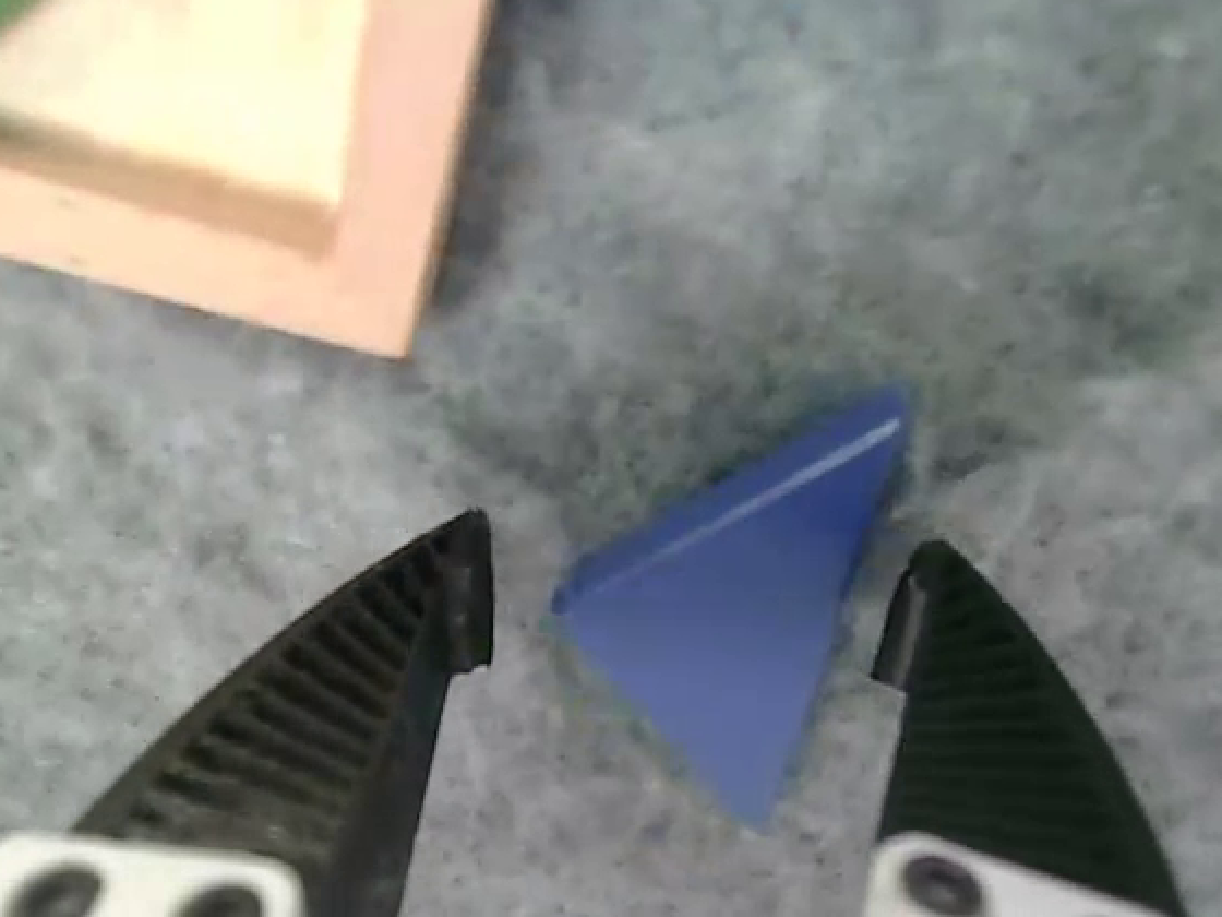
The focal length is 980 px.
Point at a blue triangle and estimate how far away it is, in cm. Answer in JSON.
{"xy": [705, 612], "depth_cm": 12.8}
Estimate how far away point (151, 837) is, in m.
0.077
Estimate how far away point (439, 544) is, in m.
0.118
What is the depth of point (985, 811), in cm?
8.2
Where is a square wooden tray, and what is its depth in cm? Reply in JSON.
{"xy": [214, 125], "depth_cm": 10.6}
